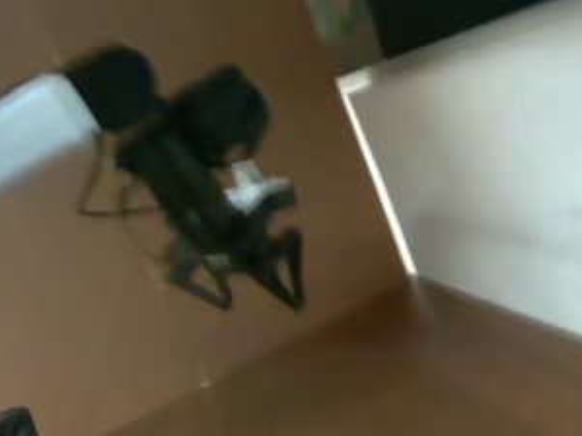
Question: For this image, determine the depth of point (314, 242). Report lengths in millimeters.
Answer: 1075 mm

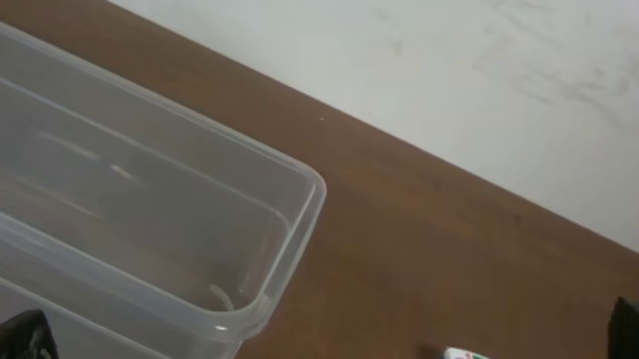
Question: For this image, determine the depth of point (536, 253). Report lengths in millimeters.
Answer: 540 mm

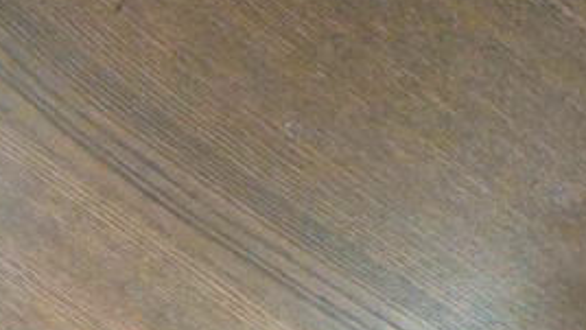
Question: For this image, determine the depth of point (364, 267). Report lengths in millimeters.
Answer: 323 mm

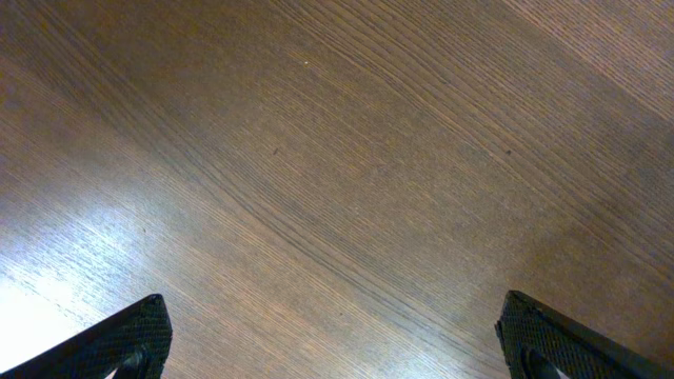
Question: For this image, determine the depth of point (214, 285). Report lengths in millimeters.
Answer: 331 mm

